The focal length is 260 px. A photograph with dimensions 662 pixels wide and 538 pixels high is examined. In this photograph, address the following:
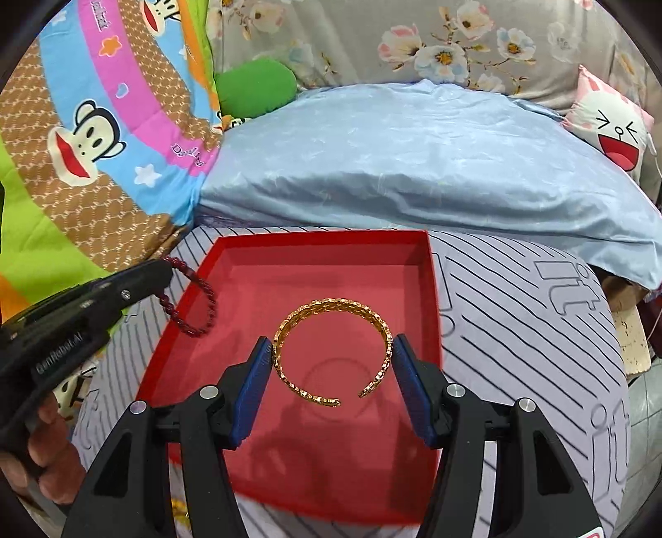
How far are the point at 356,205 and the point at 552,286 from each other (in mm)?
304

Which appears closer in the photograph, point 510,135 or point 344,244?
point 344,244

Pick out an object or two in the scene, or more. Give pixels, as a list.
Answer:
- gold bangle (331, 352)
- bead bracelet (194, 306)
- red tray (430, 290)

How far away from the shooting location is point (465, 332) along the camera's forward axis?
20.6cm

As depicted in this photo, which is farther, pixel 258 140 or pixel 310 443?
pixel 258 140

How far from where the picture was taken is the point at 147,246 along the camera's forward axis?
1.164ft

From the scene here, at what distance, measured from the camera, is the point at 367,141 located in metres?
0.437

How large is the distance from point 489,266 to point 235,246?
0.293 m

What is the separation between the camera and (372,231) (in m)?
0.244

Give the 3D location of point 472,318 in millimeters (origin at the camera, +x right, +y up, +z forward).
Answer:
(131, -37, 213)

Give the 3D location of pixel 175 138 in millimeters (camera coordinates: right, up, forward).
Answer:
(-386, 345, 475)

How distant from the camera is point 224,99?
2.347 feet

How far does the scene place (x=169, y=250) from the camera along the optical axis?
1.328ft

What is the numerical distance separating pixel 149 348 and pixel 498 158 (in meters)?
0.614

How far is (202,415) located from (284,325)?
0.076 metres

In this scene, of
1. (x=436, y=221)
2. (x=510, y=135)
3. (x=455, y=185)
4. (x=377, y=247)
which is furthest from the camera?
(x=510, y=135)

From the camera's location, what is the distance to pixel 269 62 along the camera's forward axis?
0.760 metres

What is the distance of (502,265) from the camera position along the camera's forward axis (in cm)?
24.4
